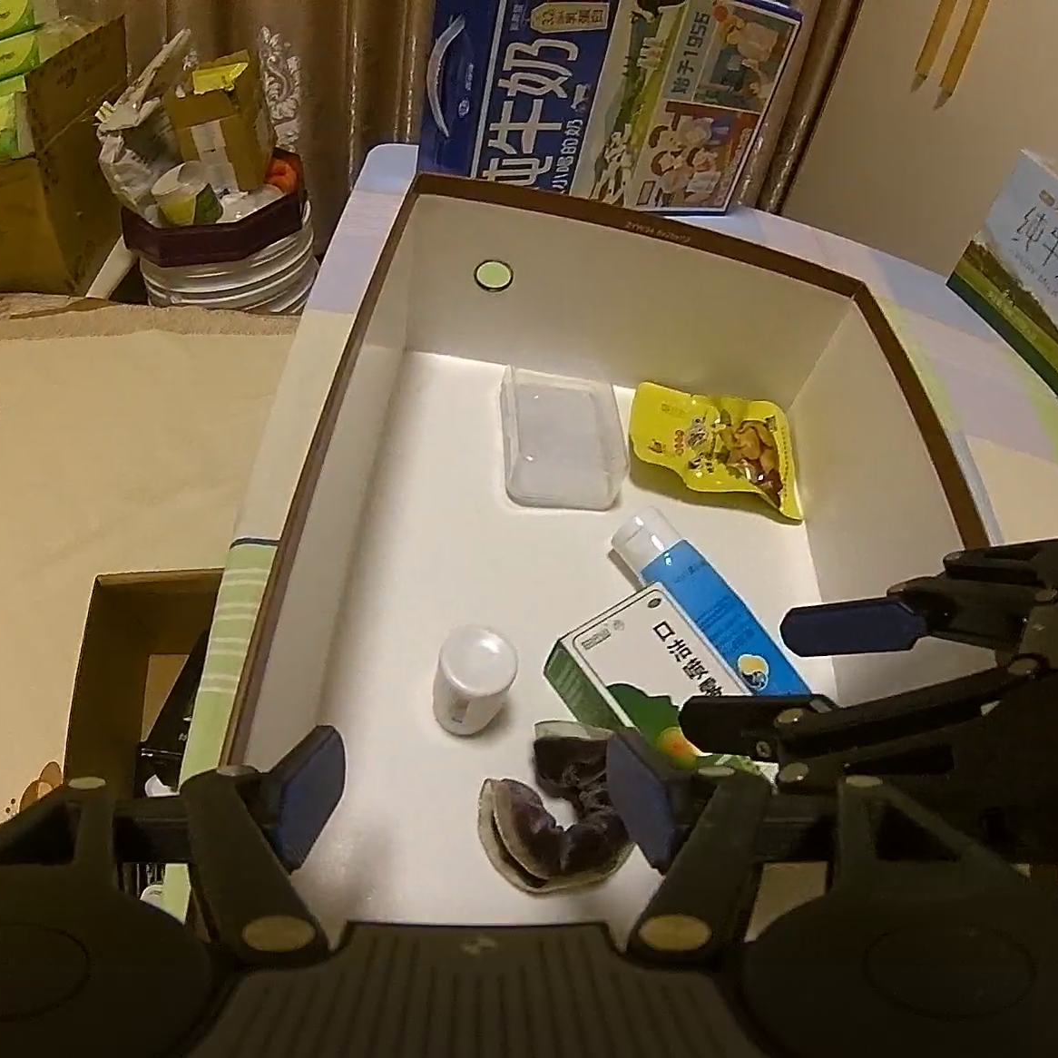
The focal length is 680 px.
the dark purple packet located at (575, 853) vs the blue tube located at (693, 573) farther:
the blue tube
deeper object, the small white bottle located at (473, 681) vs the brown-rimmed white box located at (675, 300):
the brown-rimmed white box
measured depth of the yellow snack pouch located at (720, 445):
34.6 cm
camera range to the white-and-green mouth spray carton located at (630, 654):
25.6 cm
